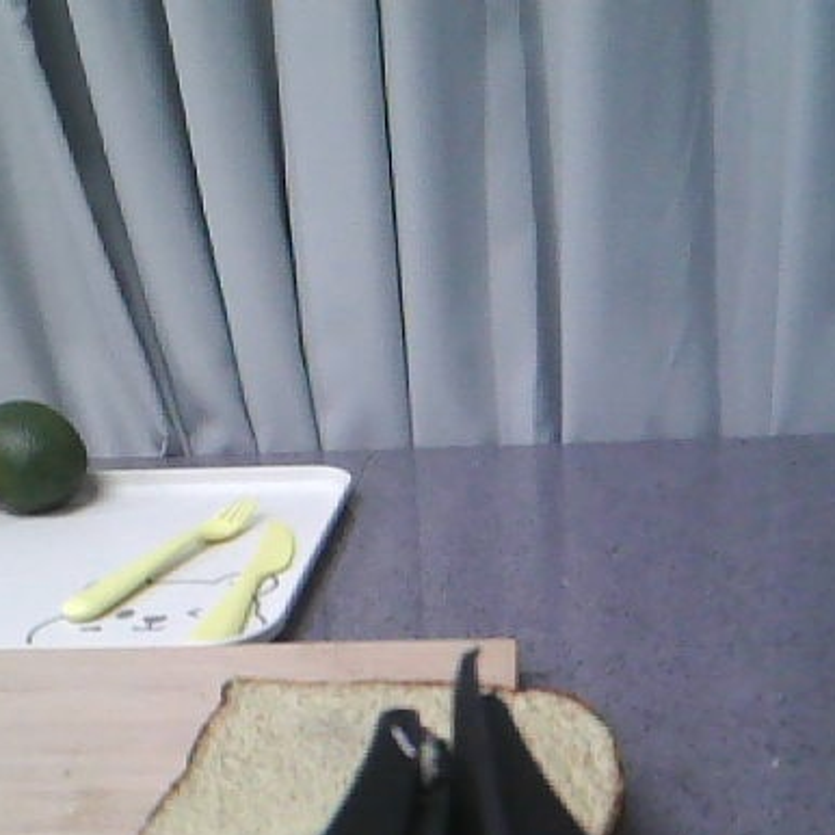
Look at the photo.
Need the vertical delta between the gripper's pointing axis and the bread located at column 282, row 790 in end-effector coordinates. Answer in centimetres.
Down 13.2 cm
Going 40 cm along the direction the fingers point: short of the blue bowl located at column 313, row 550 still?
Not in this picture
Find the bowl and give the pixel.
No bowl in this image
